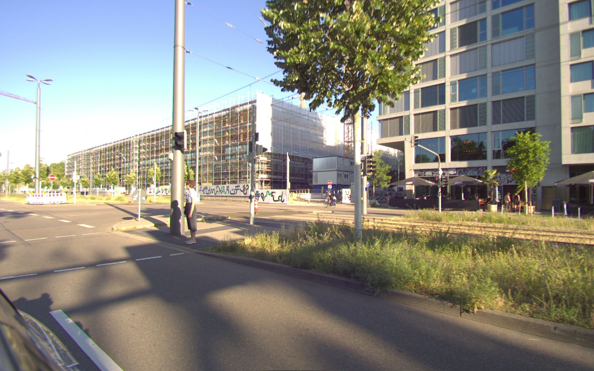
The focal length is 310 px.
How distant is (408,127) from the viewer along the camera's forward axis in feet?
129

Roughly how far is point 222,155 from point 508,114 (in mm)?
55169

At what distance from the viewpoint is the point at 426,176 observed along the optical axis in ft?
125

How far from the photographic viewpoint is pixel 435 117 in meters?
37.6

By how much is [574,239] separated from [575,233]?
72.8 inches

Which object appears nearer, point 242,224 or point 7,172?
point 242,224

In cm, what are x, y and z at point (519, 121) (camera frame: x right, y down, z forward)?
(2352, -633, 3191)

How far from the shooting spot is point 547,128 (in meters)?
30.4

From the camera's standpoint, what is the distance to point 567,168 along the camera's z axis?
2926 cm

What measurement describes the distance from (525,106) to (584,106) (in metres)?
4.87

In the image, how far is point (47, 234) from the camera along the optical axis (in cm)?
1008

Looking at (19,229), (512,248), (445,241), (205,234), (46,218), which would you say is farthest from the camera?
(46,218)

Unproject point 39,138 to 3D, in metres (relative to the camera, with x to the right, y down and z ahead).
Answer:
(-25.38, -4.45, 30.94)

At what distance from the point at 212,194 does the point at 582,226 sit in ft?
183

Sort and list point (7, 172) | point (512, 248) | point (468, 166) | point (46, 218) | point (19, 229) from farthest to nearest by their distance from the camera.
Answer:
1. point (7, 172)
2. point (468, 166)
3. point (46, 218)
4. point (19, 229)
5. point (512, 248)

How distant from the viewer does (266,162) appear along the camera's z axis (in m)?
67.6

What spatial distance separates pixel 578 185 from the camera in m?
28.9

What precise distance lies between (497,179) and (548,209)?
788 centimetres

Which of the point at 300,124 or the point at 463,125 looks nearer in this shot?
the point at 463,125

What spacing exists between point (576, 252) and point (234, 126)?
220ft

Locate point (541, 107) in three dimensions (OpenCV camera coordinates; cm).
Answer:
(2473, -749, 3068)

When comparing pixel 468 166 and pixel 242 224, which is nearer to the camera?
pixel 242 224

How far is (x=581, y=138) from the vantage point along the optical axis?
90.7ft
